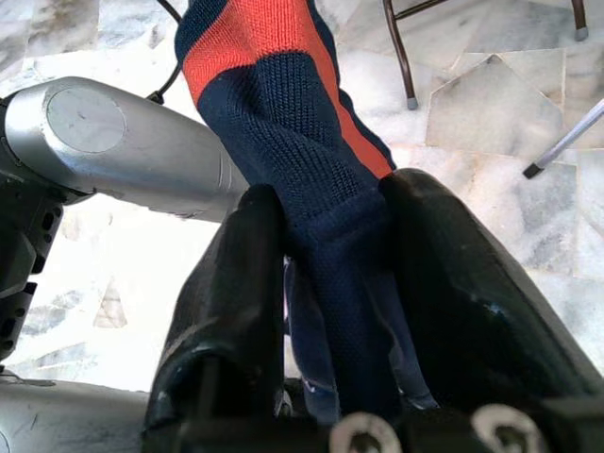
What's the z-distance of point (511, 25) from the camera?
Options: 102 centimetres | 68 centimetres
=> 102 centimetres
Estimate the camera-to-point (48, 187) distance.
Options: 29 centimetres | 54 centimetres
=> 29 centimetres
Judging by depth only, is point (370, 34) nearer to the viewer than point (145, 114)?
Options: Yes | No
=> No
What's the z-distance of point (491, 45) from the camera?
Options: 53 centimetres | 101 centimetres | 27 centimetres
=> 101 centimetres
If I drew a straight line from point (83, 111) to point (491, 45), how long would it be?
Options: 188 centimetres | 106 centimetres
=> 106 centimetres
